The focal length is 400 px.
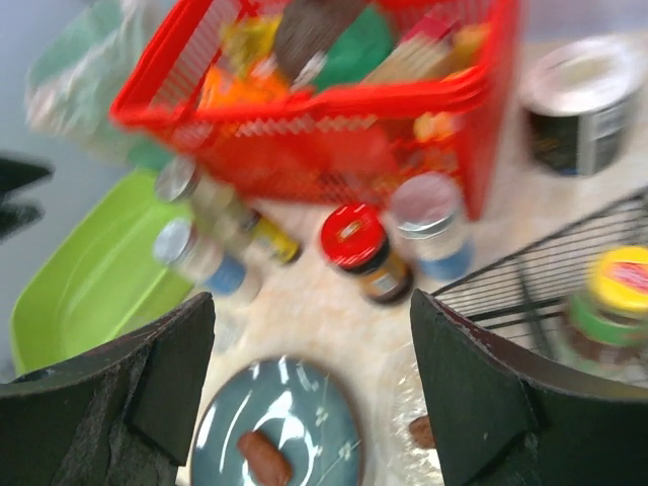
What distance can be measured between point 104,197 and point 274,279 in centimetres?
38.4

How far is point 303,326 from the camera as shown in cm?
50.7

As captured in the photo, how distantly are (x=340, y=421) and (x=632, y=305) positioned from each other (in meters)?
0.31

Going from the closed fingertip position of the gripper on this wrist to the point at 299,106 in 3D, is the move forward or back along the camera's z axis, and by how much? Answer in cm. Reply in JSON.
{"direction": "forward", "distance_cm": 17.1}

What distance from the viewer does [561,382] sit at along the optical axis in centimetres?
7.1

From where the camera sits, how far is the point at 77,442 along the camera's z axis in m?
0.06

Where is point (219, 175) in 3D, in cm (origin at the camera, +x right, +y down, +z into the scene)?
(-15.2, -10.2, 57.5)

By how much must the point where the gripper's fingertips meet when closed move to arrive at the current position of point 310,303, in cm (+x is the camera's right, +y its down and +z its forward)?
(-1.4, 5.4, 36.9)

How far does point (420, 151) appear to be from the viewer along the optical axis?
0.35 meters

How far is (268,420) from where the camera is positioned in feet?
1.50

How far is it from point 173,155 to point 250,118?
0.39 meters

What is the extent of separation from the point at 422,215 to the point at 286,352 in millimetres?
269

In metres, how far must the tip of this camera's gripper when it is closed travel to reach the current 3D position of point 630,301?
0.14

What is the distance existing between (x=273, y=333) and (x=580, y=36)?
567 mm

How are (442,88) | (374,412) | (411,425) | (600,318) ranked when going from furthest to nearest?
(374,412)
(411,425)
(442,88)
(600,318)

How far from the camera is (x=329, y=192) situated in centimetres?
51.6

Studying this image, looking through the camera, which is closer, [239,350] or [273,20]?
[239,350]

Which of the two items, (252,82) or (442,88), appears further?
(252,82)

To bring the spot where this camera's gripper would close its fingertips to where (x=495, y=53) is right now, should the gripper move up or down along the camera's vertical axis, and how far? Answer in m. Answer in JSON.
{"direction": "up", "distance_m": 0.147}

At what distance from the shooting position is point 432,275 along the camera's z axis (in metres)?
0.41

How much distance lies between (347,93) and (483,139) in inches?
5.82

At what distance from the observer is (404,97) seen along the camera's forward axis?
27.5 centimetres

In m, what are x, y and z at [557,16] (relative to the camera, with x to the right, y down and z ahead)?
(0.315, -0.309, 0.528)

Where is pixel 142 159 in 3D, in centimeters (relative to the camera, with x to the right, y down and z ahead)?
(-30.6, -14.6, 66.5)

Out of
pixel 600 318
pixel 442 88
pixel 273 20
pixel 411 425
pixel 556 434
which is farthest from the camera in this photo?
pixel 273 20

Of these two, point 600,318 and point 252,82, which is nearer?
point 600,318

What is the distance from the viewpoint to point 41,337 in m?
0.68
